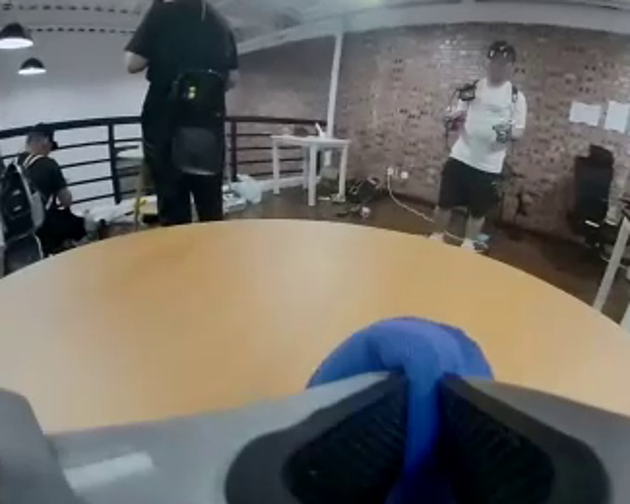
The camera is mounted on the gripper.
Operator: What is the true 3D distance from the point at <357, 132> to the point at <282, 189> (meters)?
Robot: 1.310 m.
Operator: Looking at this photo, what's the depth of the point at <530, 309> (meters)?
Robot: 0.328 m.
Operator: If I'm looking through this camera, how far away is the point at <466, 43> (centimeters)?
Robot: 246.8 cm.
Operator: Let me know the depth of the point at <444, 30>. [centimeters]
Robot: 260.1 cm.
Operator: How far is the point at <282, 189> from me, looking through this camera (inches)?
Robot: 163.3 in.
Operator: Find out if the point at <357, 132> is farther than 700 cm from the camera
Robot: No.
